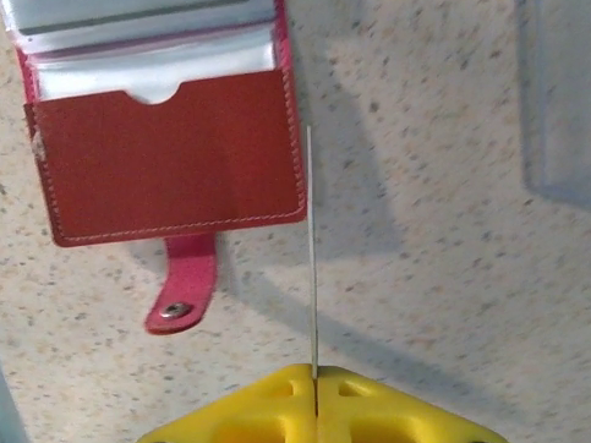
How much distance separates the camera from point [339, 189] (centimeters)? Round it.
19 cm
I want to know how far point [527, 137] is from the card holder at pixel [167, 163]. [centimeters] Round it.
14 cm
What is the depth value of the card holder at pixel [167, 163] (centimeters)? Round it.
18 cm
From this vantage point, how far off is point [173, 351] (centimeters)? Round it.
22 cm
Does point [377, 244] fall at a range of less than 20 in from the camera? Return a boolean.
true
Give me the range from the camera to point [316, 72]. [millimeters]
180 mm
